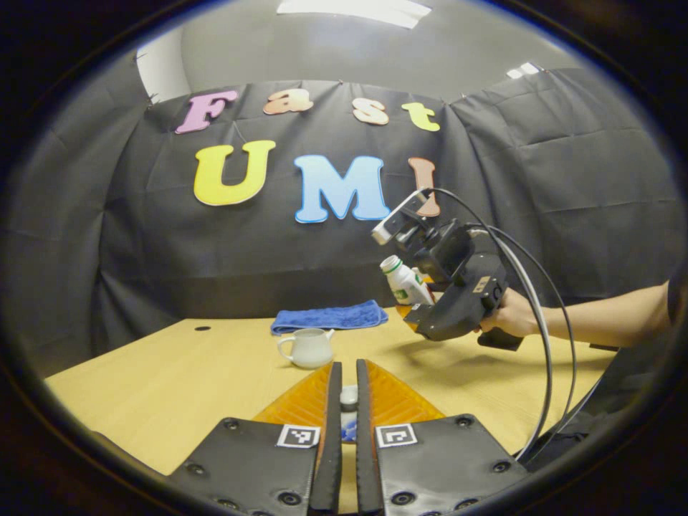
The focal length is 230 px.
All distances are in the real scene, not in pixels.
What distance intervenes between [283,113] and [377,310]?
111.2cm

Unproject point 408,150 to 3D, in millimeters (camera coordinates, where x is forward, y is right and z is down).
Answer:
(1017, 325, -627)

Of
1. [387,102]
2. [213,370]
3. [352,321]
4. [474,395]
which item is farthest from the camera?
[387,102]

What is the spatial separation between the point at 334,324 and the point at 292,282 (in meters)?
0.28

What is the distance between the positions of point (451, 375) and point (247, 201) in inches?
35.69

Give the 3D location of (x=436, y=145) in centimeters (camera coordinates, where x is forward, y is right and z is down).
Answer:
(106.8, 51.8, -72.0)

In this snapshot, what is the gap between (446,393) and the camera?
0.26 meters

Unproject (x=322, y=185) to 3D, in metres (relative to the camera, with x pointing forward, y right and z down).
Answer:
(0.898, -0.090, -0.341)

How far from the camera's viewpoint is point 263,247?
2.713 ft

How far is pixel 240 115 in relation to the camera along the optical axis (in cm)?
84.9

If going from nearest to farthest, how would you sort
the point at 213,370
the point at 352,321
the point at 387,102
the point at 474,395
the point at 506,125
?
the point at 474,395
the point at 213,370
the point at 352,321
the point at 506,125
the point at 387,102

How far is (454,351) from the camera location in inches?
15.89

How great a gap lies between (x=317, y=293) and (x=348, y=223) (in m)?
0.34

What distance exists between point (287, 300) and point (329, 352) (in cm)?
45.9

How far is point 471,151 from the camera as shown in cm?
102.4

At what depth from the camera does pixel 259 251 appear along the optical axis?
822 mm

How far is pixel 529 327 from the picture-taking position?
216 mm

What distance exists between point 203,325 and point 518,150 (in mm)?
1634

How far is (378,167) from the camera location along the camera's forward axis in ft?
3.17

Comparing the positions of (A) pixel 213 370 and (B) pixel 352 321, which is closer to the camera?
(A) pixel 213 370

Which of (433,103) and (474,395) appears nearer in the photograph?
(474,395)

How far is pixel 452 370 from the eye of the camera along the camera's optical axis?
1.070ft

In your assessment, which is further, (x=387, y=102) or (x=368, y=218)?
(x=387, y=102)
